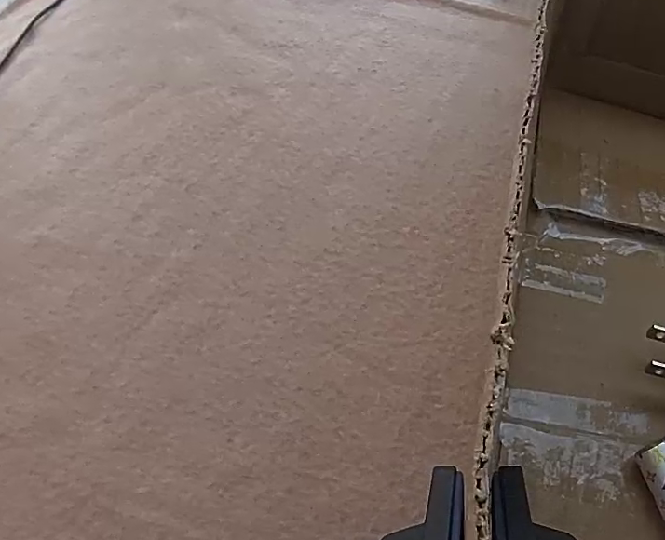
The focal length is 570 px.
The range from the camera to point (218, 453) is 16cm.
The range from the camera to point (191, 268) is 20cm.
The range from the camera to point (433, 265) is 19cm.
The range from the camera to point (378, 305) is 18cm.
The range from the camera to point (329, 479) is 15cm.
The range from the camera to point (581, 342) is 16cm.
